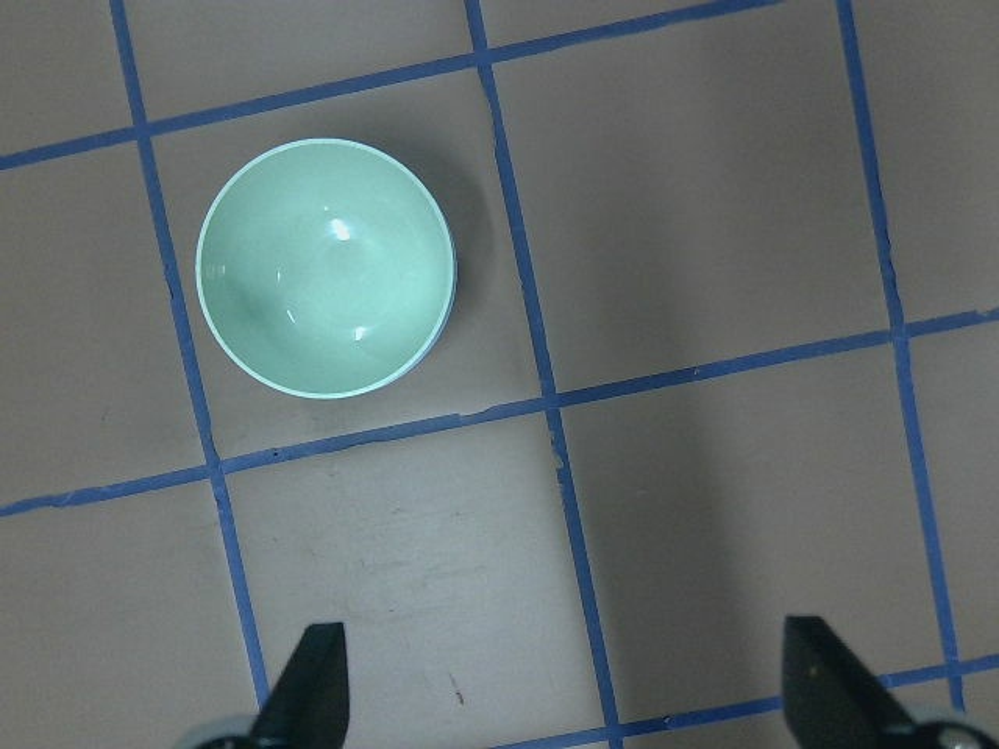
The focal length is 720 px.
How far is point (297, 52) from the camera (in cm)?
49.3
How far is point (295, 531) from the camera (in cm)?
51.1
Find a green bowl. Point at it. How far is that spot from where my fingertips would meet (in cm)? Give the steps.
Where the fingertips would meet: pixel (559, 636), depth ≈ 16.0 cm
Green bowl: pixel (328, 273), depth ≈ 48.6 cm
Forward = object depth − fingertip depth = 48.6 − 16.0 = 32.6 cm
Right of the fingertips ≈ -13.0 cm
Down from the fingertips ≈ -12.7 cm
Distance = √(forward² + right² + down²) = √(32.6² + (-13.0)² + (-12.7)²) = 37.3 cm
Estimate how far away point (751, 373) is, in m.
0.493
